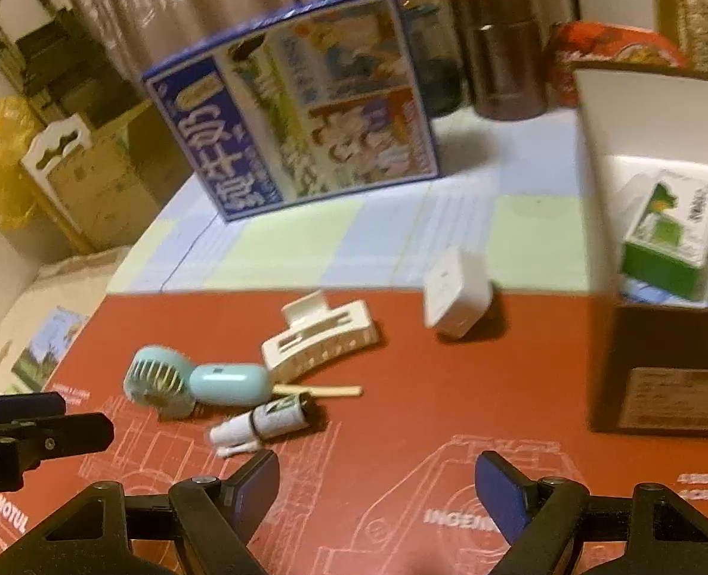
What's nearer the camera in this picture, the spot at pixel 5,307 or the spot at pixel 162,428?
spot at pixel 162,428
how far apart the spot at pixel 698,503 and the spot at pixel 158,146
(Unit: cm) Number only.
141.2
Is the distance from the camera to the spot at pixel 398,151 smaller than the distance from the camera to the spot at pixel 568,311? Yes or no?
No.
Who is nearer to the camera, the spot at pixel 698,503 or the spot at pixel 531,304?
spot at pixel 698,503
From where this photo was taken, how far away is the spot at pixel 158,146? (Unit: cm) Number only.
121.2
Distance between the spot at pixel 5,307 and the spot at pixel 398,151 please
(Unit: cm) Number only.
169.7
